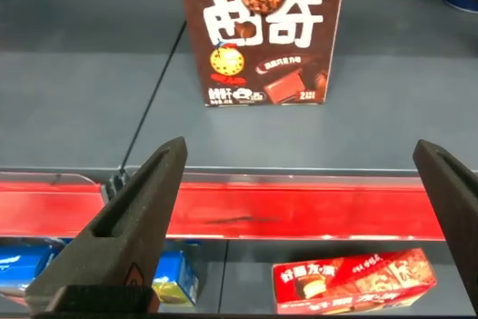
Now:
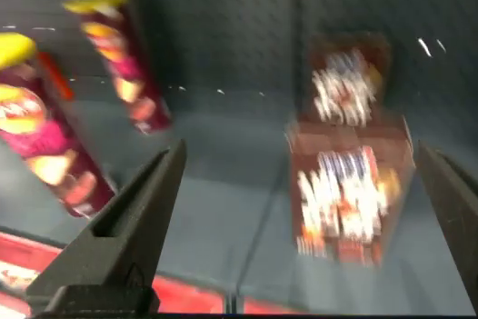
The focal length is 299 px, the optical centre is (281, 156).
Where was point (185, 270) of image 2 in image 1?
[34, 159]
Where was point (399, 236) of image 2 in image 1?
[343, 76]
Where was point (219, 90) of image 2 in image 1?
out of view
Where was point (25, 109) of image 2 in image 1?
out of view
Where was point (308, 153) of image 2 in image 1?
out of view
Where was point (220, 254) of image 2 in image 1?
[93, 131]
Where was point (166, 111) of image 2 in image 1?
out of view
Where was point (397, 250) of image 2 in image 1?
[343, 89]
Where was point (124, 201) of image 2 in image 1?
on the gripper
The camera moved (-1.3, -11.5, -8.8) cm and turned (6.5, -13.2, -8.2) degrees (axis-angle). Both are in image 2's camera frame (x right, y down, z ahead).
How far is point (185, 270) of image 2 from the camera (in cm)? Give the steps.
Same point in image 1: (34, 159)
Lens distortion: small
With the camera's turn undone = (34, 159) rotated by (-6.5, 13.2, 8.2) degrees = (132, 164)
Disparity in y = 164 - 270 = -106 px
Pixels from centre = 164 - 156 = 8 px
Depth = (focal length * move down - pixels from centre * move ahead) / disparity = (299 * (-11.5) - 8 * (-8.8)) / (-106) = (-3438.5 - (-70.4)) / (-106) = -3368.1 / (-106) = 31.8 cm
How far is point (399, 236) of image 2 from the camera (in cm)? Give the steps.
Same point in image 1: (343, 76)
Lens distortion: small
With the camera's turn undone = (343, 76) rotated by (-6.5, 13.2, 8.2) degrees = (427, 122)
Disparity in y = 122 - 236 = -114 px
Pixels from centre = 122 - 156 = -34 px
Depth = (focal length * move down - pixels from centre * move ahead) / disparity = (299 * (-11.5) - (-34) * (-8.8)) / (-114) = (-3438.5 - 299.2) / (-114) = -3737.7 / (-114) = 32.8 cm
